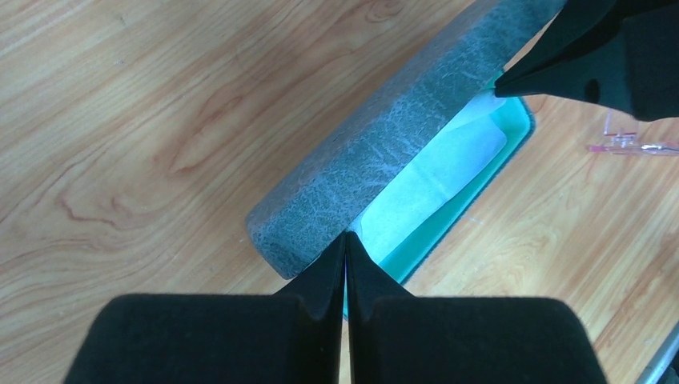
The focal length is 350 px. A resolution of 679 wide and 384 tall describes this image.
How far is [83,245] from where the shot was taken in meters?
0.147

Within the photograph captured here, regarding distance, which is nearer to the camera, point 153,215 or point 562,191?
point 153,215

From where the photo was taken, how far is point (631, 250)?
27.6 centimetres

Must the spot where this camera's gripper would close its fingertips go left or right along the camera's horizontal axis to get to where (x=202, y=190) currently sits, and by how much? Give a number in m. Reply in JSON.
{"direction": "left", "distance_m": 0.067}

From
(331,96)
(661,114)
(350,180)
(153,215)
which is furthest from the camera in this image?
(331,96)

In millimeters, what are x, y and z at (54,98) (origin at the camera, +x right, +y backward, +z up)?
(-119, -140, 40)

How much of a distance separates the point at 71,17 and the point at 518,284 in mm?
283

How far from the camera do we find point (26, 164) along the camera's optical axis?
13.8 centimetres

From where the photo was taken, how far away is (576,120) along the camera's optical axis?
244mm

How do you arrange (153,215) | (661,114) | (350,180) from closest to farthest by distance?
1. (661,114)
2. (350,180)
3. (153,215)

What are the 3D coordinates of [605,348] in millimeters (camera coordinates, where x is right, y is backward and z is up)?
(208, -273, -122)

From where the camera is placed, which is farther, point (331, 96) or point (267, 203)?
point (331, 96)

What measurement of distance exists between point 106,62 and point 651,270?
1.325ft

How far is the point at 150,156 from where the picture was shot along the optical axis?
153 mm

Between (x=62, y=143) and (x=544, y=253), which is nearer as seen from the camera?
(x=62, y=143)

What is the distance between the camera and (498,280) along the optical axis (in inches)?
9.03

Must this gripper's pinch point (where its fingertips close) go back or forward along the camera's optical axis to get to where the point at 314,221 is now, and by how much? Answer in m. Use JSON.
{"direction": "back", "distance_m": 0.049}

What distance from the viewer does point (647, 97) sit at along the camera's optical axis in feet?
0.234

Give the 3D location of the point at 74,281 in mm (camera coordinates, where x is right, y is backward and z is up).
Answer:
(-117, -147, -37)

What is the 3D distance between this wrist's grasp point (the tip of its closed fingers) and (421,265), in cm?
6.3

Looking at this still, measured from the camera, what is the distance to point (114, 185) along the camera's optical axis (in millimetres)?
149

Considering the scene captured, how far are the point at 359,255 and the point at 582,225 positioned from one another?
0.222m

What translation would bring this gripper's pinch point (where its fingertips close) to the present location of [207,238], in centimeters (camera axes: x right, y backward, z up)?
(-6.5, -1.5, -0.2)

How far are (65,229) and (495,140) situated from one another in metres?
0.225

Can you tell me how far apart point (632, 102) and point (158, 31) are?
0.172 m

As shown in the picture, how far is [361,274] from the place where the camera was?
3.78 inches
